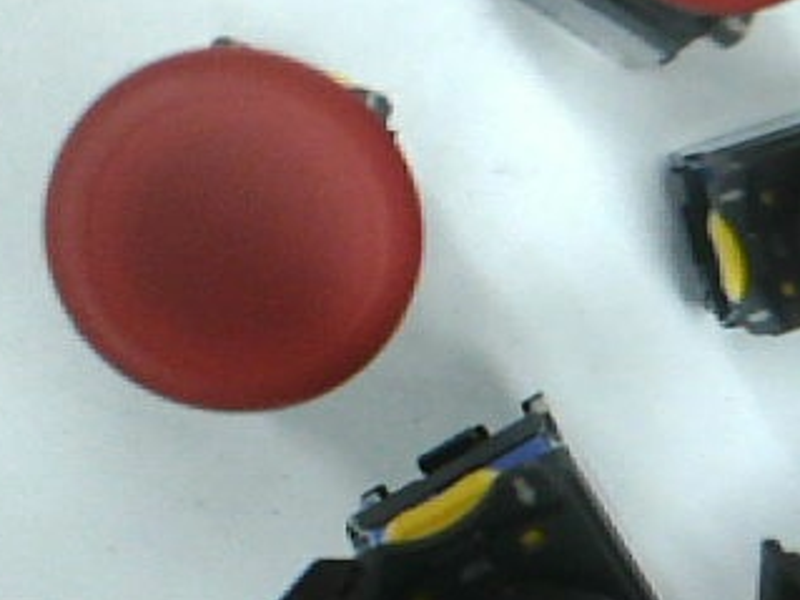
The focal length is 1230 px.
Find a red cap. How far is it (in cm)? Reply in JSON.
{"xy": [231, 202], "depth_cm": 12.7}
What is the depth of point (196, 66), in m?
0.12
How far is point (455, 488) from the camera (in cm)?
13.7
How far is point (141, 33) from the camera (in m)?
0.19
